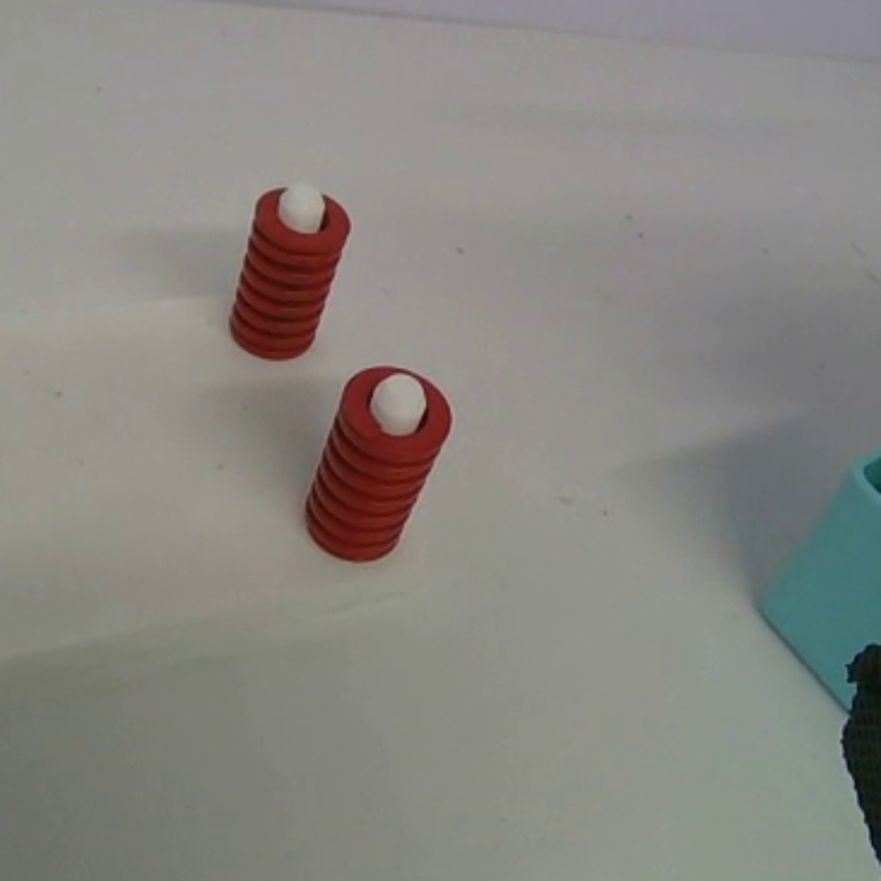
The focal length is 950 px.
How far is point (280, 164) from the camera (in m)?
0.413
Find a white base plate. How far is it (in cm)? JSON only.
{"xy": [111, 463], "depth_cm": 27.4}
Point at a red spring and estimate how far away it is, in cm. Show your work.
Location: (374, 470)
Edges: (328, 443), (421, 486)
Size in the image = √((421 − 328)² + (486 − 443)²) = 102 px
Actual size ≈ 2.7 cm
Distance = focal length × actual size ÷ size in the image = 950 × 2.7 ÷ 102 = 25.1 cm
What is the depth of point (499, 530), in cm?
30.8
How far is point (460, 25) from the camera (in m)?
0.549
